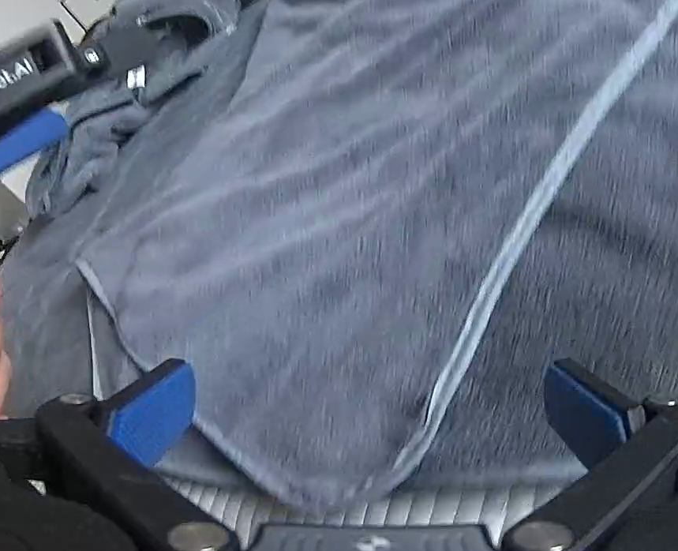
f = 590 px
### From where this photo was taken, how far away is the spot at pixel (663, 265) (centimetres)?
17.1 cm

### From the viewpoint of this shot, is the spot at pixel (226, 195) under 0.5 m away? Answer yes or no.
yes

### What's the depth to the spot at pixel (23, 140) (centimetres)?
25.5 cm

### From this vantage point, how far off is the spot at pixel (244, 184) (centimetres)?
34.6 cm

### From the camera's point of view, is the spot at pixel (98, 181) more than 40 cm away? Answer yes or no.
yes

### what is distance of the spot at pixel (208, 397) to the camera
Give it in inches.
10.4 in

